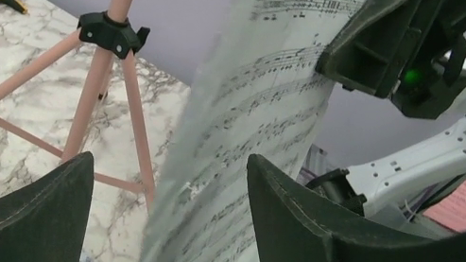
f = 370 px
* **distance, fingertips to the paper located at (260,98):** 46 mm
